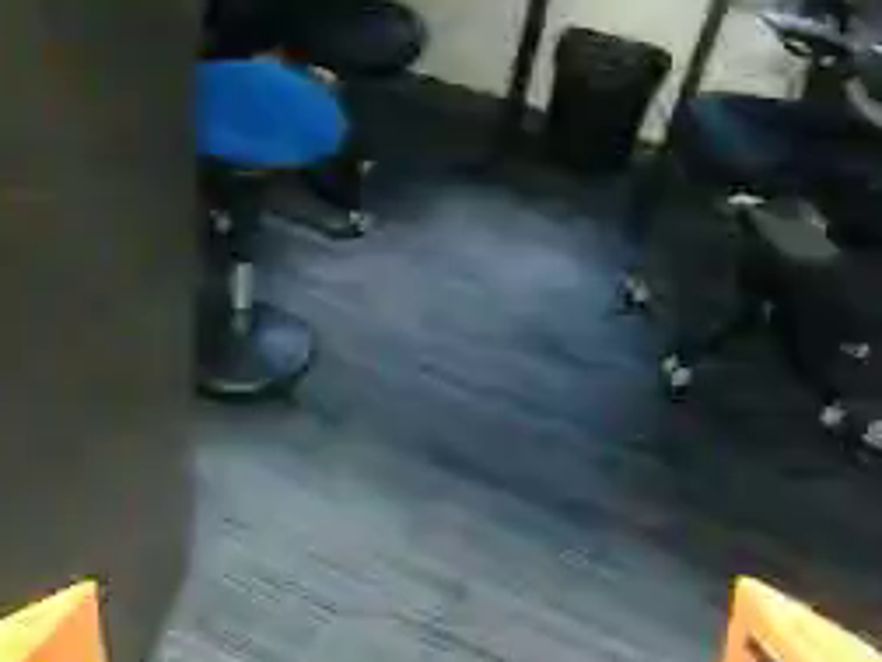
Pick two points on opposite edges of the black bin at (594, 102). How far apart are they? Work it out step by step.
Physical span ≈ 29.5 cm
Edges: (554, 92), (642, 115)
Span in pixels = √((642 - 554)² + (115 - 92)²) = 91 px
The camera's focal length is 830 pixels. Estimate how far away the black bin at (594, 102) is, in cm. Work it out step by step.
Depth = focal length · physical span / span in pixels = 830 · 29.5 / 91 = 269.1 cm
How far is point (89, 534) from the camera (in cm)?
84.9
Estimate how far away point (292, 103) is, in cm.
140.1
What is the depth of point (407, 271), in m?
2.14
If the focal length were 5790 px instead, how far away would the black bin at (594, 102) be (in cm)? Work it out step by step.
Depth = focal length · physical span / span in pixels = 5790 · 29.5 / 91 = 1877.0 cm
